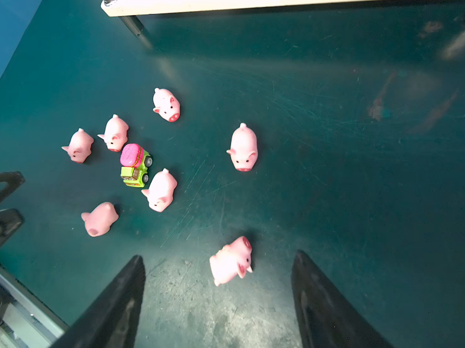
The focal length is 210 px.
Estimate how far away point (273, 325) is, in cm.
20.2
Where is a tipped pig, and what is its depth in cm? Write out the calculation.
Pixel: (231, 262)
Edges: (210, 267), (251, 254)
Apparent span = sqrt((251 - 210)^2 + (267 - 254)^2) = 43 px
Actual span: about 4.2 cm
Distance = focal length * actual span / apparent span = 210 * 4.2 / 43 = 20.5 cm
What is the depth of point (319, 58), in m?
0.265
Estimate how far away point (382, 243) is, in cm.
19.2
